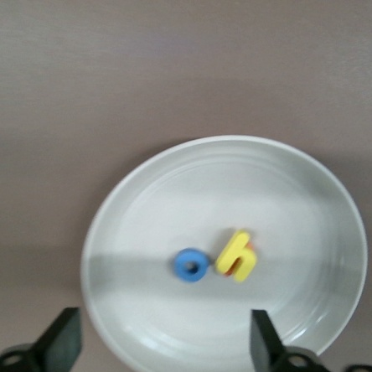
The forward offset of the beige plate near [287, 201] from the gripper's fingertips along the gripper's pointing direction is 7.6 centimetres.
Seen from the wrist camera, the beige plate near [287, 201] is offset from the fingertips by 8.2 centimetres to the right.
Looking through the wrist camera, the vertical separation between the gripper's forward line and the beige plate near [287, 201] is 5.2 centimetres up.
